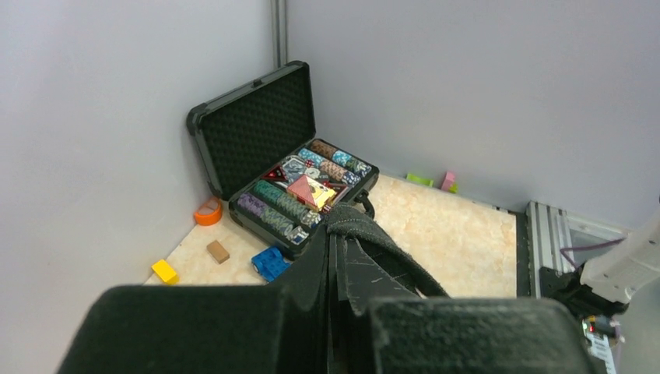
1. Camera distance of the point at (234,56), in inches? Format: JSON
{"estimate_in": 29}
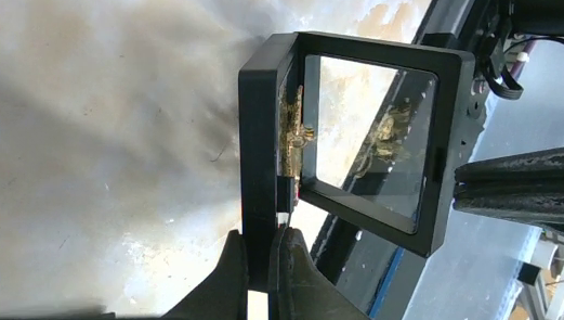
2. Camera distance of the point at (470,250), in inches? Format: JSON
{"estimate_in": 18}
